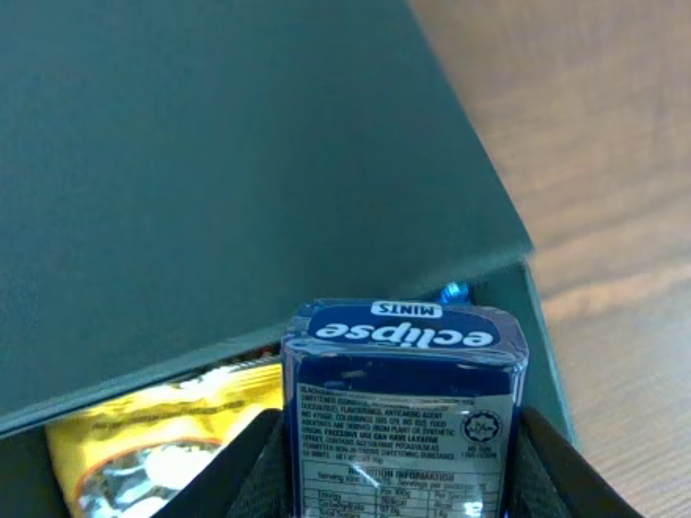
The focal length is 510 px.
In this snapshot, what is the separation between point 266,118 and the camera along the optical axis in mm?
200

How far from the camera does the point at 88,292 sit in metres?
0.17

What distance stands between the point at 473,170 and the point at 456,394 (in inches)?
4.81

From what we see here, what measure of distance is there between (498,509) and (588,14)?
10.24 inches

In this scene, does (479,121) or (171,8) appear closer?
(171,8)

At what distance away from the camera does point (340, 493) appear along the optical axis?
0.280ft

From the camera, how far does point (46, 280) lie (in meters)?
0.18

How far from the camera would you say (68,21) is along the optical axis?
221mm

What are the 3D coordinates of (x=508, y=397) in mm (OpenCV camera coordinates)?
(26, 22, 78)

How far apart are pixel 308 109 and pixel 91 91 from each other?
3.37 inches

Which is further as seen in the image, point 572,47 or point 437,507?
point 572,47

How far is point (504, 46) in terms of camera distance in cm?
24.9

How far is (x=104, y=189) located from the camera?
19.1 cm

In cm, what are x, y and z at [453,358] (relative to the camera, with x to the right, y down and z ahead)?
(1.7, 1.5, 7.8)

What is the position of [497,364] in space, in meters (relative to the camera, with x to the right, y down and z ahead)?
(0.024, 0.016, 0.077)

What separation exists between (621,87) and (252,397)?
0.24 m

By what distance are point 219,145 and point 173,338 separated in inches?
2.91

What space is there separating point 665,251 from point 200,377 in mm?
243

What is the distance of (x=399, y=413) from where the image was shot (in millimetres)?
81

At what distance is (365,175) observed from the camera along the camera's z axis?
0.613ft

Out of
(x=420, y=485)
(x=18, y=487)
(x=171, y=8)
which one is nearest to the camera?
(x=420, y=485)

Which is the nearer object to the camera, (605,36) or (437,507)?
(437,507)

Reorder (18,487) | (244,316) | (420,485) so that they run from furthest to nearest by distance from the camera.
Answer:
(18,487)
(244,316)
(420,485)
